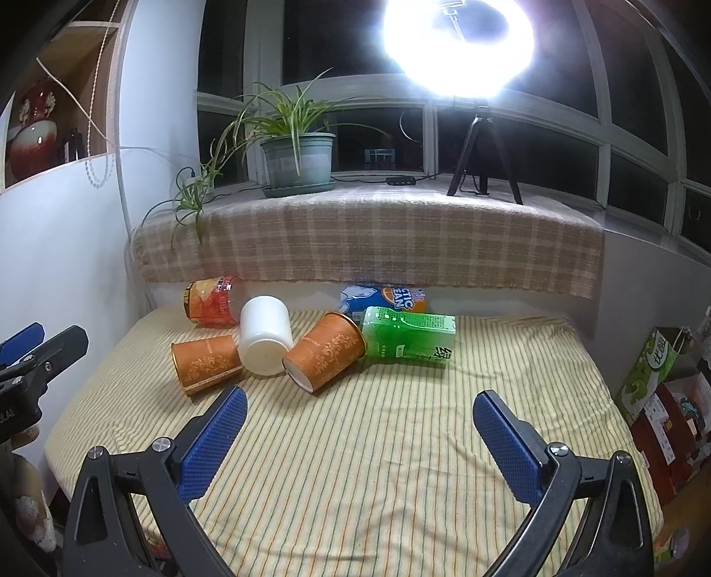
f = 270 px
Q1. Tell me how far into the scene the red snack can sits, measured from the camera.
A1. 40.8 centimetres.

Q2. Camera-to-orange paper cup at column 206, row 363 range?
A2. 29.1 centimetres.

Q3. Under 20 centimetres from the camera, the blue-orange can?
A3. No.

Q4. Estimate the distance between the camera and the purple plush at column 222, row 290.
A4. Can't see any purple plush.

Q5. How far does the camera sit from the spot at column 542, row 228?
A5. 33.5 centimetres.

